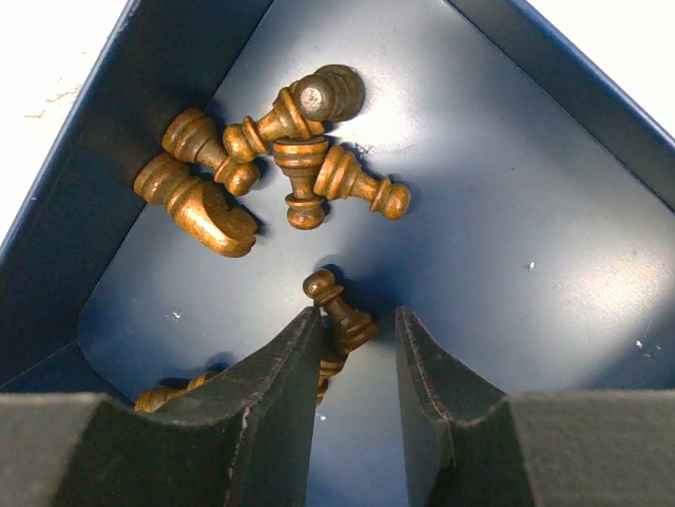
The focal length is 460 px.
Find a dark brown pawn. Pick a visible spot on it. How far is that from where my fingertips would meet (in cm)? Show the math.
Where the fingertips would meet: at (357, 316), depth ≈ 14.9 cm
Dark brown pawn: at (354, 330), depth ≈ 14.6 cm
Forward = object depth - fingertip depth = 14.6 - 14.9 = -0.3 cm
Right of the fingertips ≈ -0.1 cm
Down from the fingertips ≈ 0.4 cm
Distance = sqrt(forward^2 + right^2 + down^2) = sqrt((-0.3)^2 + (-0.1)^2 + 0.4^2) = 0.5 cm
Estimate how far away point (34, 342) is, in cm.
15.1
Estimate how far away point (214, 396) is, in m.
0.077
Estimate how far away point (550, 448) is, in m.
0.032
